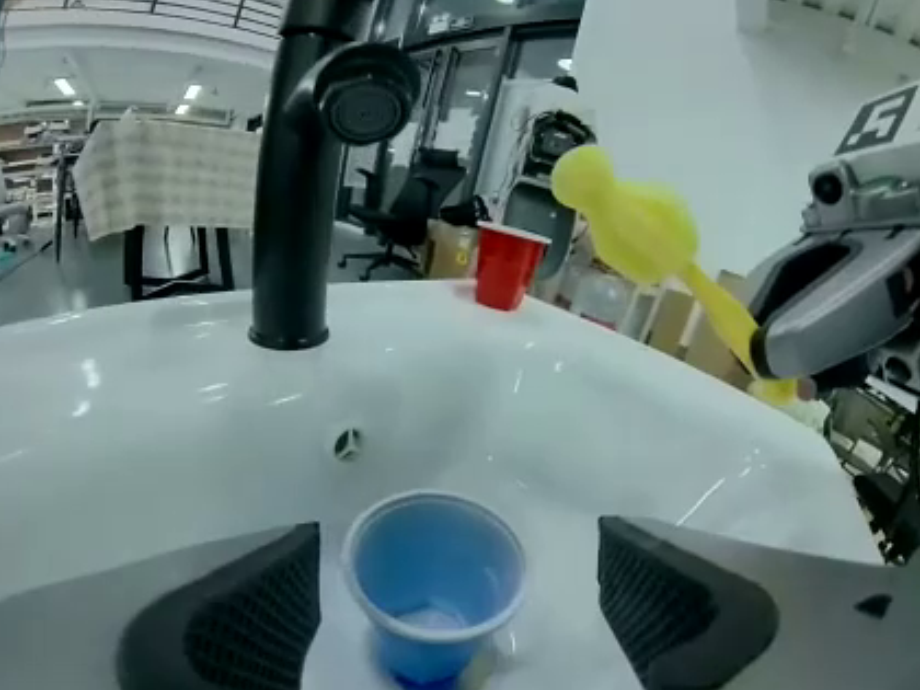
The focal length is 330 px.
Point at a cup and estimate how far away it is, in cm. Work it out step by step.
Position in the image: (509, 255)
Endpoints: (478, 261), (533, 275)
Apparent span = √((533 − 478)² + (275 − 261)²) = 57 px
Real span ≈ 5.6 cm
Depth = focal length × real span / apparent span = 330 × 5.6 / 57 = 32.4 cm
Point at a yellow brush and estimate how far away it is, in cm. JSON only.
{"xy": [640, 224], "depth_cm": 9.6}
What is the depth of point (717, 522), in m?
0.137
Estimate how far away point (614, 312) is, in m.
1.582
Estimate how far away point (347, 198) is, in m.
4.304
